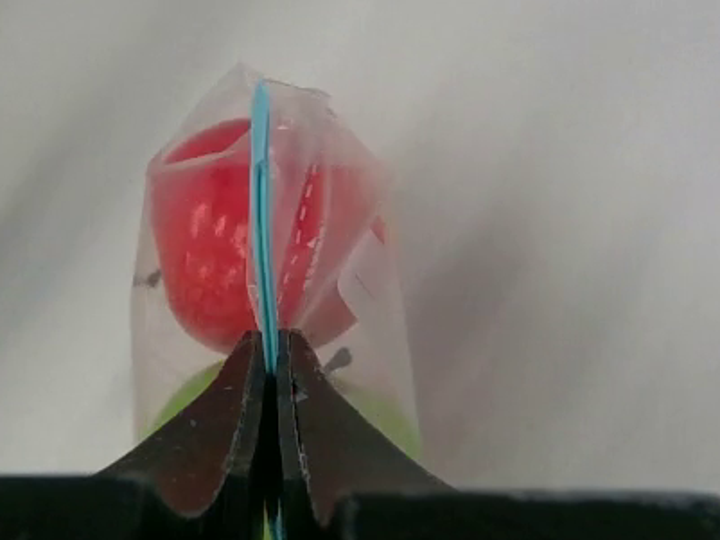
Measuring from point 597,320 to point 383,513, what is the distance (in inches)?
11.75

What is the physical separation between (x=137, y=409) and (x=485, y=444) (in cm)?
17.7

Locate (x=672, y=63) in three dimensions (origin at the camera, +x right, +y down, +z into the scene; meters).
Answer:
(0.148, -0.099, 0.346)

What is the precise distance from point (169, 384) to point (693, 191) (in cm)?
26.6

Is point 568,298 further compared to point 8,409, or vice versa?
point 8,409

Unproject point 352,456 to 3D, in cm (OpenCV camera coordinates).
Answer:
(-0.1, 2.2, 8.5)

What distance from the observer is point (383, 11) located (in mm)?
409

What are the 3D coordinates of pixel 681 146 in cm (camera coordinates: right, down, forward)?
(14.5, -5.6, 33.1)

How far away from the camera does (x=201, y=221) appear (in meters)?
0.206

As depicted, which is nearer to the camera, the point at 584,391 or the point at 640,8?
the point at 584,391

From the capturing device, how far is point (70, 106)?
0.462 meters

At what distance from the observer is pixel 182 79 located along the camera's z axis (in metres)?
0.439

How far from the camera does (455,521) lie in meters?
0.034

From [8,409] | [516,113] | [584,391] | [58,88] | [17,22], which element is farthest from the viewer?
[17,22]

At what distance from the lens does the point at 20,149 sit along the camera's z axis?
46.2cm

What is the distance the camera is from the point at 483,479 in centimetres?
30.6

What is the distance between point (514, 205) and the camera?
1.130ft

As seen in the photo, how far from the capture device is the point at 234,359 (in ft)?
0.402

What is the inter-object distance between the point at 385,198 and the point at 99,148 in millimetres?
201

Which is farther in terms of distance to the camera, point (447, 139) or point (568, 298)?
point (447, 139)

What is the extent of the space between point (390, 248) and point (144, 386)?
14.8 centimetres

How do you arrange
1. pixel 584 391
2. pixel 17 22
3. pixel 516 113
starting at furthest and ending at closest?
pixel 17 22 > pixel 516 113 > pixel 584 391

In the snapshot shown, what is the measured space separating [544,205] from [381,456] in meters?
0.273
